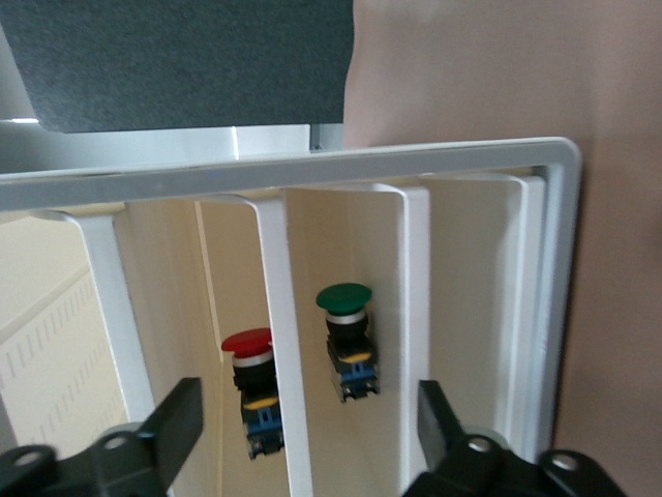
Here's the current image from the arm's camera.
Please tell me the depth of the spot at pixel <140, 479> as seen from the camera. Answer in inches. approximately 3.4 inches
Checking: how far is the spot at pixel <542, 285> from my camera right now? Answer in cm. approximately 21.6 centimetres
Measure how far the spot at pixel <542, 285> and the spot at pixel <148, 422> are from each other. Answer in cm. approximately 19.7 centimetres
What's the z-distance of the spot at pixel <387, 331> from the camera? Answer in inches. approximately 10.0 inches
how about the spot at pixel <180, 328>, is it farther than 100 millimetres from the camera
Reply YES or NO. YES
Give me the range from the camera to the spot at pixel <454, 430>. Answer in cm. approximately 11.8 centimetres
